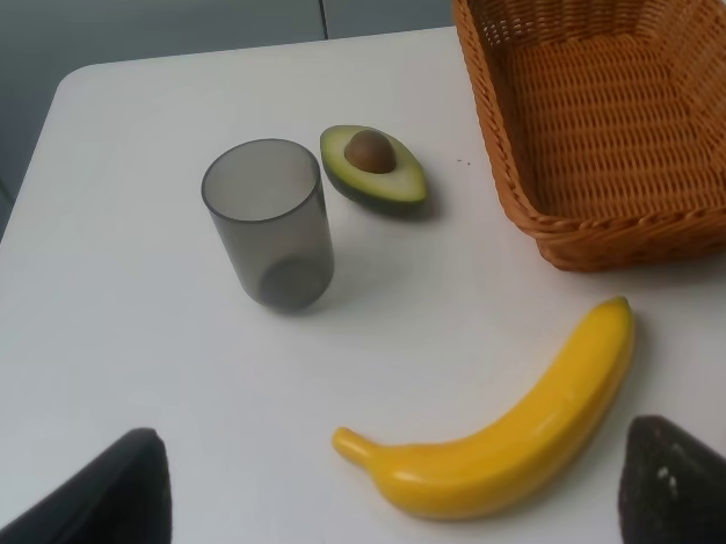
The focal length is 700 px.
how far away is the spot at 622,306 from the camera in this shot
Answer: 0.423 m, roughly.
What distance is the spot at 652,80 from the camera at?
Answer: Its depth is about 0.565 m.
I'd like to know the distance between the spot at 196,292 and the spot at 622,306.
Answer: Around 0.277 m.
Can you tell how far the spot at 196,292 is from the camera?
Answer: I'd say 0.487 m.
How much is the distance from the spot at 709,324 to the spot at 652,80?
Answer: I get 0.226 m.
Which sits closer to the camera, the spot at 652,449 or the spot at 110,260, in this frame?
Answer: That's the spot at 652,449.
